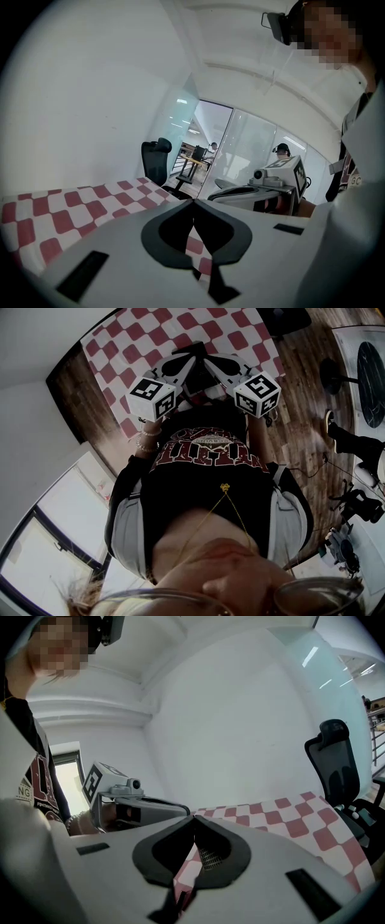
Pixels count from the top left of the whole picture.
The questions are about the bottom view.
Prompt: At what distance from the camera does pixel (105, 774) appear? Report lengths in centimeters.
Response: 11.5 cm

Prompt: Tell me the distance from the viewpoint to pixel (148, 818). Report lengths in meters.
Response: 0.117 m

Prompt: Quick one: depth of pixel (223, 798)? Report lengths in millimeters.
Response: 1121 mm

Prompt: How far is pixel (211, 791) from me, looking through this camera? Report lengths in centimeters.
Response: 118.3 cm

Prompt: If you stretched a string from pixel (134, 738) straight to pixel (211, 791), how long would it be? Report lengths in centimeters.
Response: 145.7 cm

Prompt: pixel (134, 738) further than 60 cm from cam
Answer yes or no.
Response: yes

